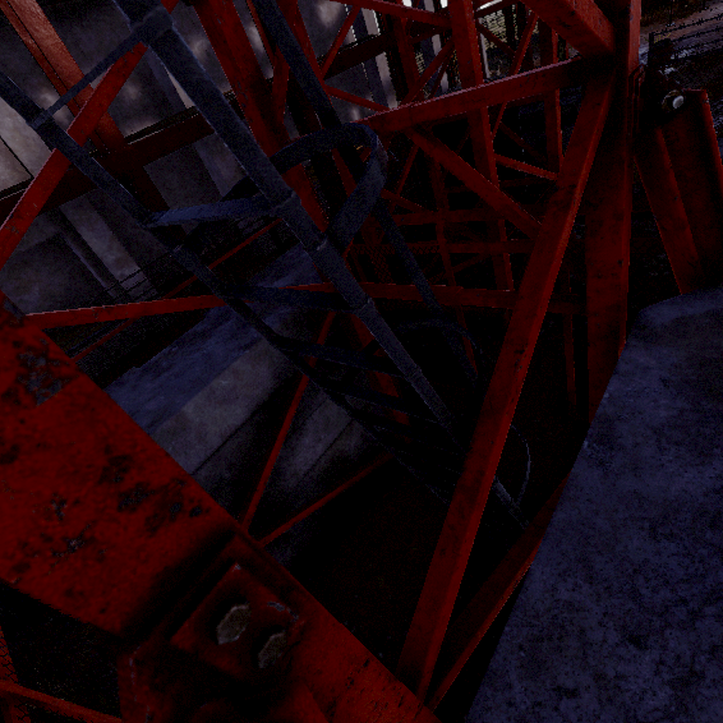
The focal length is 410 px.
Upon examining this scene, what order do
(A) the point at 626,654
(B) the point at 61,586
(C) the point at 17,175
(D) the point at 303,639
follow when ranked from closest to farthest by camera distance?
(B) the point at 61,586 < (D) the point at 303,639 < (A) the point at 626,654 < (C) the point at 17,175

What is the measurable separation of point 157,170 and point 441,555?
16.4 meters

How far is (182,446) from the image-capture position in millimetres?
3257

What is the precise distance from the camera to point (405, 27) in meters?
6.78

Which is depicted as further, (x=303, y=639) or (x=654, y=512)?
(x=654, y=512)

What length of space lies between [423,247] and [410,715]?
153 inches

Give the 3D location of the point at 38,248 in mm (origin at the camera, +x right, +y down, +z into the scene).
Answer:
(-9365, -3277, 12393)

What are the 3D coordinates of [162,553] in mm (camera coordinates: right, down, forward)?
(-247, 241, 518)

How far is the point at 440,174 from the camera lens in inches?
321

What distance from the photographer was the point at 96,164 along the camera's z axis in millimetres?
1152

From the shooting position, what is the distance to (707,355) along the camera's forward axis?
187cm

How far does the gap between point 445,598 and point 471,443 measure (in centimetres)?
50

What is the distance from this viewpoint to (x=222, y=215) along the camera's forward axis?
3.12 feet

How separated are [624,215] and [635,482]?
4.24 ft

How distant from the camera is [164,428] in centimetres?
313

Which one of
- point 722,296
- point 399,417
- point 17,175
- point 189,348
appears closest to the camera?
point 722,296

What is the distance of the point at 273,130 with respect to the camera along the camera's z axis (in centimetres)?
310

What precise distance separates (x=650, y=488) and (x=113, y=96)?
3.32 meters

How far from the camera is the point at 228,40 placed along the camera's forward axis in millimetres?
2763

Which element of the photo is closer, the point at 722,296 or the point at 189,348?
the point at 722,296

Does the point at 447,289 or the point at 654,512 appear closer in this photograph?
the point at 654,512

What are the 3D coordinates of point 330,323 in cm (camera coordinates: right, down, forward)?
(-29, -35, 389)

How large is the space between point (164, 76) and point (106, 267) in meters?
4.98
